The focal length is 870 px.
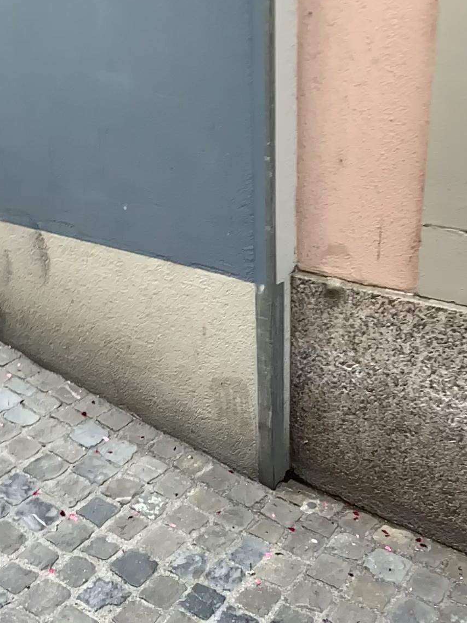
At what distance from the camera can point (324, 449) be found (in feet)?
7.65

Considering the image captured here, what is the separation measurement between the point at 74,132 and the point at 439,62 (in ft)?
3.38

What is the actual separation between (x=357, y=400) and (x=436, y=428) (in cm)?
22

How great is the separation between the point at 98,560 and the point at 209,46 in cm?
124

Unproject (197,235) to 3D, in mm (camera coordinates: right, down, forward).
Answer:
(-92, -194, 2252)

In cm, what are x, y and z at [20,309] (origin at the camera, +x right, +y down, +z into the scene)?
(-68, -1, 280)

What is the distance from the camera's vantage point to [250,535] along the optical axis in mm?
2222

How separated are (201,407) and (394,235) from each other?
770 millimetres

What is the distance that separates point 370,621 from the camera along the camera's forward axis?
1.97 metres

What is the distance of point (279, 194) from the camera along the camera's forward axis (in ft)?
6.95

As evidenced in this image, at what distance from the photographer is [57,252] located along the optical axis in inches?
102

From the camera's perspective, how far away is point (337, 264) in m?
2.15

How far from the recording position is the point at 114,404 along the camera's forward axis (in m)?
2.66

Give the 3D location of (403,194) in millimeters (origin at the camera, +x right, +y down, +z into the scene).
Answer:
(387, -267, 1996)

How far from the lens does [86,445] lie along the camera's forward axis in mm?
2488

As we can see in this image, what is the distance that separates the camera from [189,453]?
2492 mm
